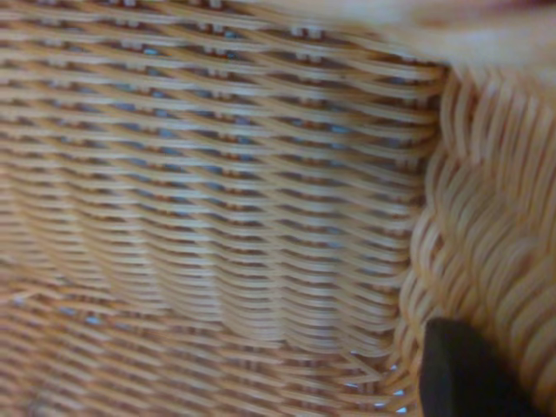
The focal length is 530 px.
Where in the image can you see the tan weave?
(218, 217)

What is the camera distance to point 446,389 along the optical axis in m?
0.098
